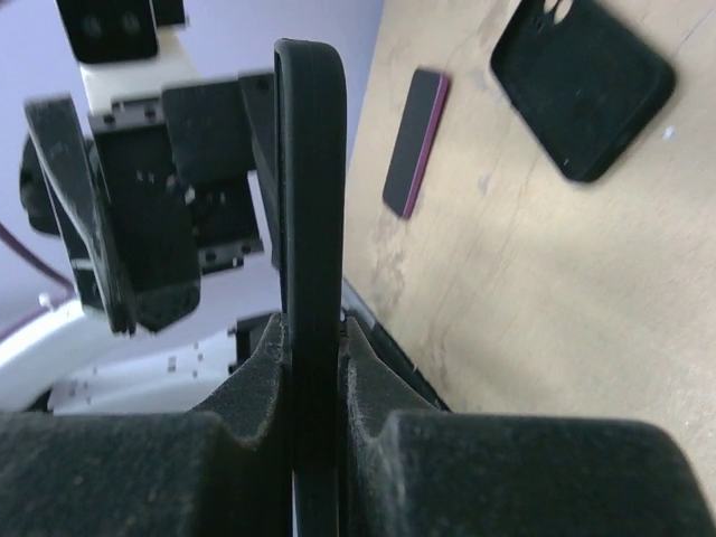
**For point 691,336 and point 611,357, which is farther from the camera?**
point 611,357

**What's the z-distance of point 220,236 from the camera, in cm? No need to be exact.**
26 centimeters

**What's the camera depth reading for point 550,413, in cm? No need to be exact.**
30 centimeters

